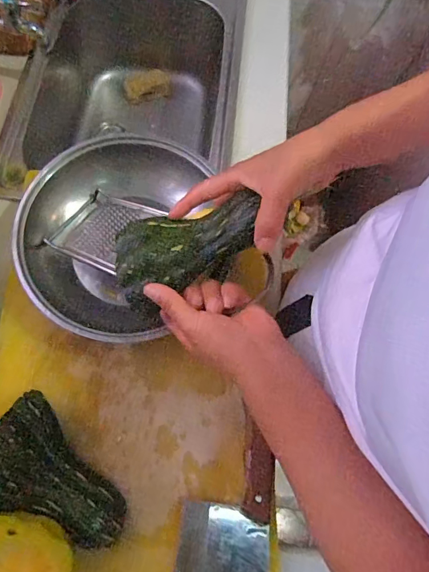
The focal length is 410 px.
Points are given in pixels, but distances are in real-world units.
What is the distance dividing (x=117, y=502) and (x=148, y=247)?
279mm

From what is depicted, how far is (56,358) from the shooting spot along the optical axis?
49.7 cm

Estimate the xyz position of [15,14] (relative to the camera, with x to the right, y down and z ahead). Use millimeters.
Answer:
(-284, -386, 524)

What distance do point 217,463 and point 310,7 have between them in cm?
92.0

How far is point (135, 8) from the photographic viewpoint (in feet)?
2.486

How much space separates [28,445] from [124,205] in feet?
0.990

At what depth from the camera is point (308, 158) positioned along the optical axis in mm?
376

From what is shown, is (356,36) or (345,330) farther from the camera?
(356,36)

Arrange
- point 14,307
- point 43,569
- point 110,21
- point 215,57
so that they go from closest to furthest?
point 43,569 < point 14,307 < point 110,21 < point 215,57

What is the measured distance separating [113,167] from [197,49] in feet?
1.473

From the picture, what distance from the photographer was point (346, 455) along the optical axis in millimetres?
341

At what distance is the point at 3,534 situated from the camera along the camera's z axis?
0.361 metres

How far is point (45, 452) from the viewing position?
1.404 ft

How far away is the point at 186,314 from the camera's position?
0.379 metres

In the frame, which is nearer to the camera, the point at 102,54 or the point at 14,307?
the point at 14,307

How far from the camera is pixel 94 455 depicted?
0.472m

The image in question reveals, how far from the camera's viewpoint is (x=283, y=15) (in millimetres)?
794

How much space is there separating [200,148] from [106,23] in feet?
1.086

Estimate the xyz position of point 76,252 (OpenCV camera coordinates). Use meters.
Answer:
(-0.173, -0.043, 0.488)

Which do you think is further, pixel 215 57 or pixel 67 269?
pixel 215 57

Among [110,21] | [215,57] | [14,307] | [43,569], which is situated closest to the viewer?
[43,569]

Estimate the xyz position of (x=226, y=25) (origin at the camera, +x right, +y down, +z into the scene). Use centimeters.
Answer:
(1.7, -52.0, 79.9)

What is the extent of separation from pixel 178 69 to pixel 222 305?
0.692m
